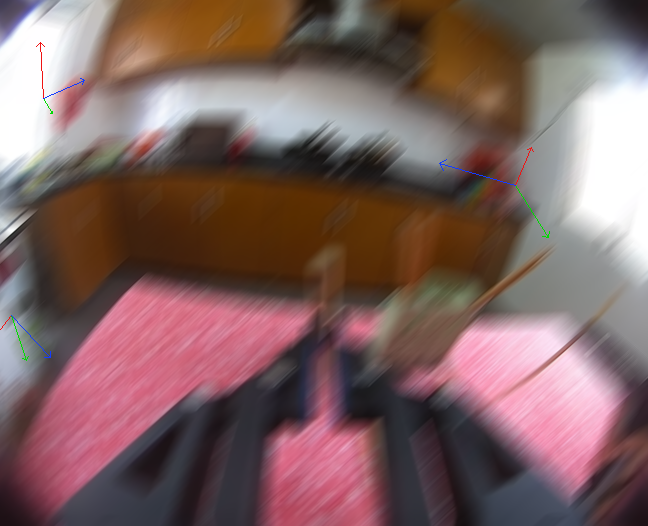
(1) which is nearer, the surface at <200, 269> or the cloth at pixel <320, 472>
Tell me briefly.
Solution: Closer: the cloth at pixel <320, 472>
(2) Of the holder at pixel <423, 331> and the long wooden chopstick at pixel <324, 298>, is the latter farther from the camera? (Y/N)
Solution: N
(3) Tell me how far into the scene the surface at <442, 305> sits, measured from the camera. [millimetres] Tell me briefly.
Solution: Depth: 283 millimeters.
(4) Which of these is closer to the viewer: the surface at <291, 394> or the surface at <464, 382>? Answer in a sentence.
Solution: That's the surface at <291, 394>.
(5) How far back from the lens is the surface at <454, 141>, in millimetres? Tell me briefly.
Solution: Somewhere near 1717 millimeters.
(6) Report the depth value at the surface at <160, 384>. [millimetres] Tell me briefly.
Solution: 247 millimeters.
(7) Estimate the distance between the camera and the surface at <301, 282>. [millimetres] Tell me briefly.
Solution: Looks like 1561 millimeters.
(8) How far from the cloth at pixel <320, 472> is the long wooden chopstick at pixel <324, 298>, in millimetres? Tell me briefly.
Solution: Looks like 231 millimeters.
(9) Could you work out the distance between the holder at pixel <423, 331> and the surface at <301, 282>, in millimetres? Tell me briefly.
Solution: Around 1283 millimeters, point to point.
